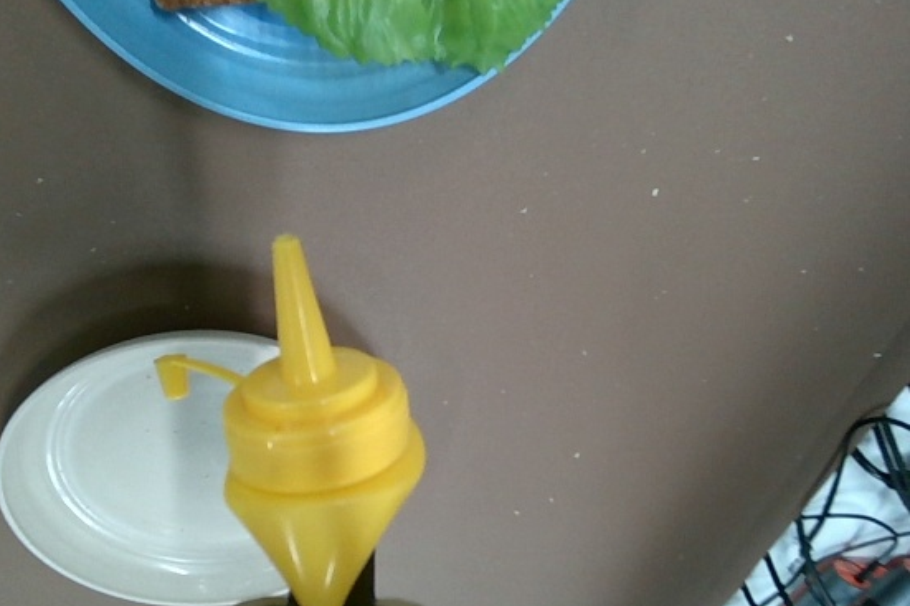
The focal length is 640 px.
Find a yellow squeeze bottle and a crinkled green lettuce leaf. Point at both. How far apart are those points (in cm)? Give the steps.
Yellow squeeze bottle: pixel (324, 440), depth ~ 12.1 cm
Crinkled green lettuce leaf: pixel (453, 5), depth ~ 21.0 cm
Gap across the image ~ 13.4 cm
Depth gap = 21.0 - 12.1 = 8.9 cm
Straight-line distance = sqrt(gap across the image**2 + depth gap**2) = sqrt(13.4**2 + 8.9**2) = 16.1 cm
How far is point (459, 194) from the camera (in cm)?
28.1
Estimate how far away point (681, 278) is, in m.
0.33
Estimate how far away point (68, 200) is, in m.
0.25
